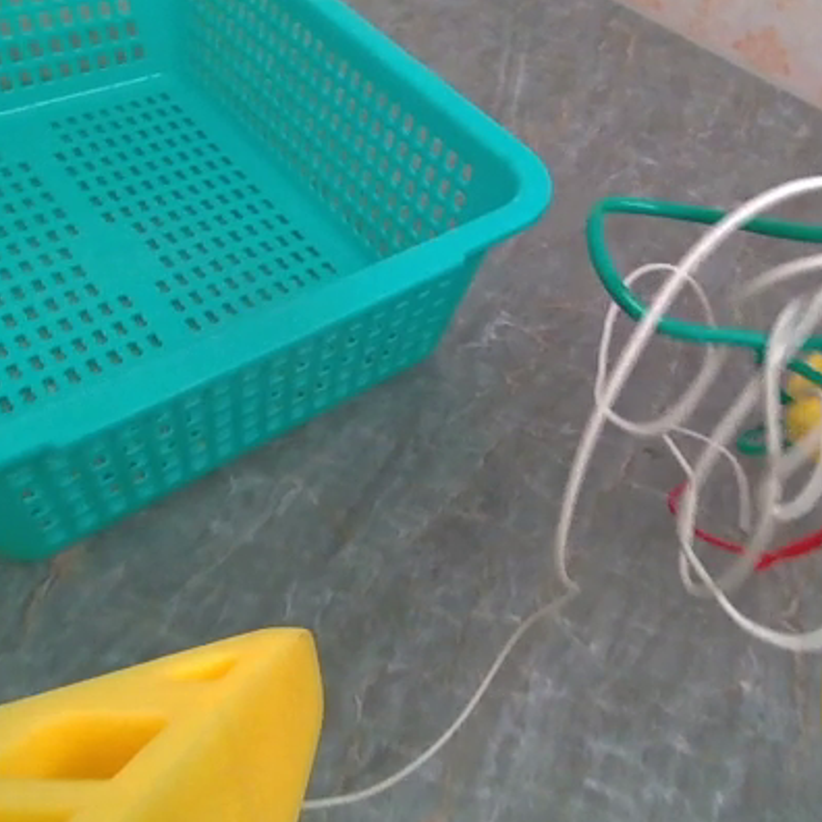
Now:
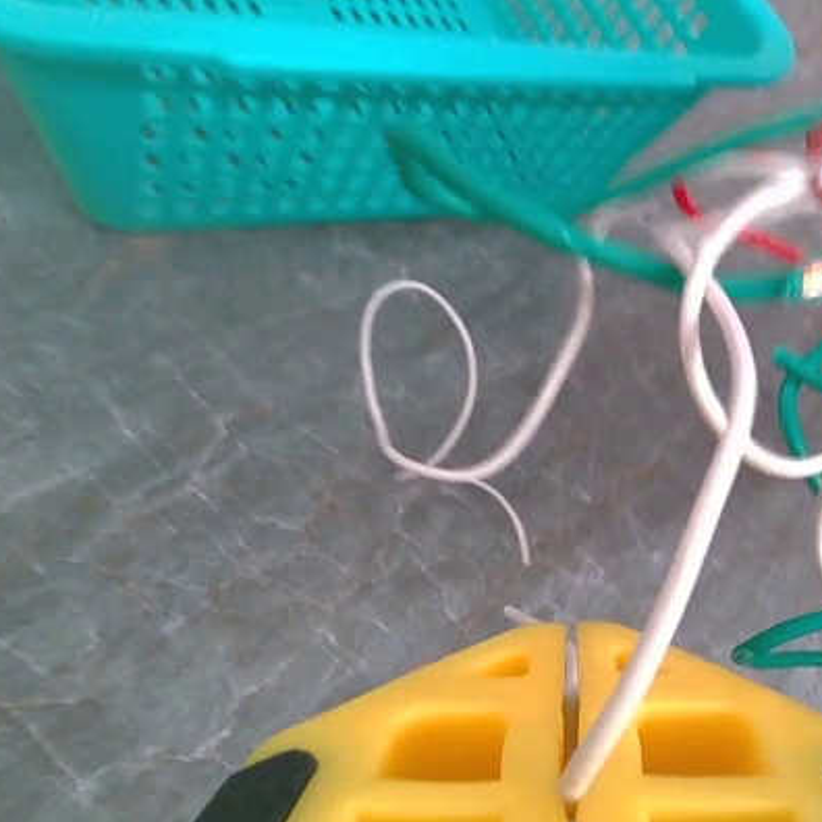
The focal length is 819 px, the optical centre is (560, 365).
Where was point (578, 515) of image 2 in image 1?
[514, 638]
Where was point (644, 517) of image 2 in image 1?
[572, 616]
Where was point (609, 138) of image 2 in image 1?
[425, 306]
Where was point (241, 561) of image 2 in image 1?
hidden
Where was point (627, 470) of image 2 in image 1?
[547, 578]
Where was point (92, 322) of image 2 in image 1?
[44, 649]
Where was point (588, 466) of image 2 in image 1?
[511, 590]
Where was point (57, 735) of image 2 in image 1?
out of view
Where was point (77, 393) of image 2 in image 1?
hidden
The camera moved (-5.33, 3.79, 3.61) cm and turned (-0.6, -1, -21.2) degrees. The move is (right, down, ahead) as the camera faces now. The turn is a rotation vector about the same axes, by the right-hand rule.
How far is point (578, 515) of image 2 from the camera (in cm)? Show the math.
Same point in image 1: (514, 638)
Lens distortion: small
Corrected for the turn = (514, 638) rotated by (0.6, 1, 21.2) degrees = (435, 596)
Parallax in x = 435 - 578 = -143 px
Pixels from centre = 435 - 560 = -125 px
Depth = (focal length * move right - pixels from centre * move ahead) / parallax = (819 * (-5.33) - (-125) * 3.61) / (-143) = (-4365.27 - (-451.25)) / (-143) = -3914.02 / (-143) = 27.4 cm
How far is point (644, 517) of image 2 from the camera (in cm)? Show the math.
Same point in image 1: (572, 616)
Lens distortion: small
Corrected for the turn = (572, 616) rotated by (0.6, 1, 21.2) degrees = (496, 597)
Parallax in x = 496 - 644 = -148 px
Pixels from centre = 496 - 560 = -64 px
Depth = (focal length * move right - pixels from centre * move ahead) / parallax = (819 * (-5.33) - (-64) * 3.61) / (-148) = (-4365.27 - (-231.04)) / (-148) = -4134.23 / (-148) = 27.9 cm
